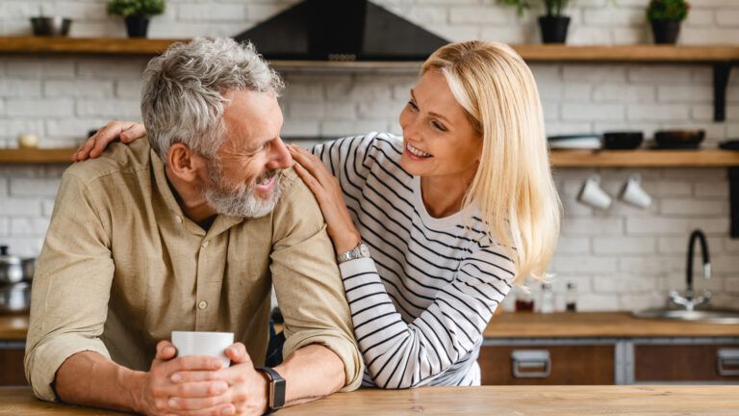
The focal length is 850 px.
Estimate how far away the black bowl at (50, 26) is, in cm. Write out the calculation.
Edge pixels: (31, 25), (71, 25)
True size ≈ 17.6 cm
Size in the image = 71 − 31 = 40 px
Depth = focal length × true size / size in the image = 850 × 17.6 / 40 = 374.0 cm
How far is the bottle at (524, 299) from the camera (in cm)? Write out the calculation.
Edge pixels: (524, 286), (524, 312)
True size ≈ 12.0 cm
Size in the image = 312 − 286 = 26 px
Depth = focal length × true size / size in the image = 850 × 12.0 / 26 = 392.3 cm
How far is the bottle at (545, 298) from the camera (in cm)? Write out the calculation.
Edge pixels: (545, 283), (545, 313)
True size ≈ 13.6 cm
Size in the image = 313 − 283 = 30 px
Depth = focal length × true size / size in the image = 850 × 13.6 / 30 = 385.3 cm
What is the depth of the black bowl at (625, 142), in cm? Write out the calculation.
Edge pixels: (602, 140), (643, 140)
True size ≈ 18.2 cm
Size in the image = 643 − 602 = 41 px
Depth = focal length × true size / size in the image = 850 × 18.2 / 41 = 377.3 cm
